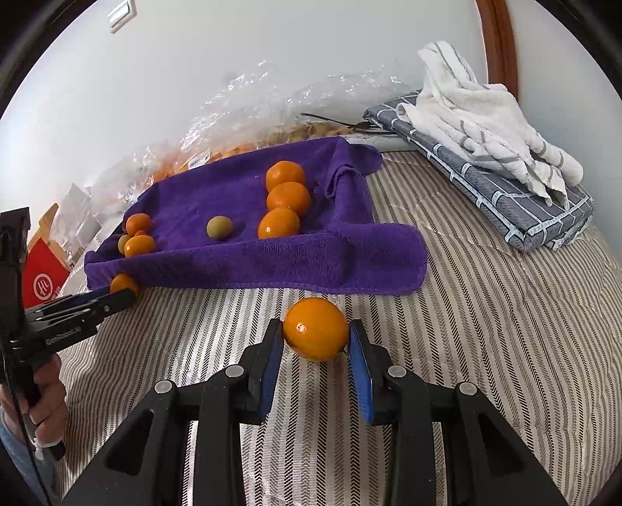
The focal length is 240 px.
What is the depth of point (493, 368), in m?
0.097
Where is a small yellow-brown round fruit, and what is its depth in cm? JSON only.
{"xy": [219, 227], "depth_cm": 20.8}
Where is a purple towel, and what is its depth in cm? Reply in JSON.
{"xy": [342, 252], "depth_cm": 14.3}
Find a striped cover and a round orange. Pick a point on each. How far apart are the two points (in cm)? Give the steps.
Striped cover: pixel (510, 317), depth ≈ 11.3 cm
Round orange: pixel (316, 331), depth ≈ 10.5 cm
Offset in the image plane ≈ 12.5 cm
Depth offset = 11.3 − 10.5 = 0.8 cm
Distance = √(offset in the image plane² + depth offset²) = √(12.5² + 0.8²) = 12.5 cm
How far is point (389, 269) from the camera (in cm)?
14.4
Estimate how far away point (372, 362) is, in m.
0.083
